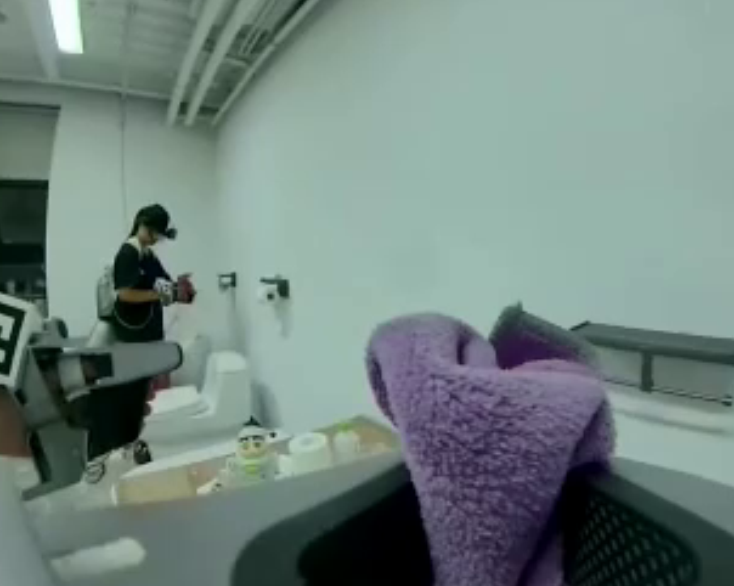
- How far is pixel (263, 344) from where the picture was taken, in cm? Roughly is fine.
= 243
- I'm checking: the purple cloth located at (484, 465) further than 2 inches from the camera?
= yes
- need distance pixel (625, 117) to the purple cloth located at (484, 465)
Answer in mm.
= 736
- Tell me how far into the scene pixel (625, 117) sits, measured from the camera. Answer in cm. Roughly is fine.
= 53
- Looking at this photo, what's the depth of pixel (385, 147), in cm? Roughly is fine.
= 122
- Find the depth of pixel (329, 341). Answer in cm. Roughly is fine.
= 163
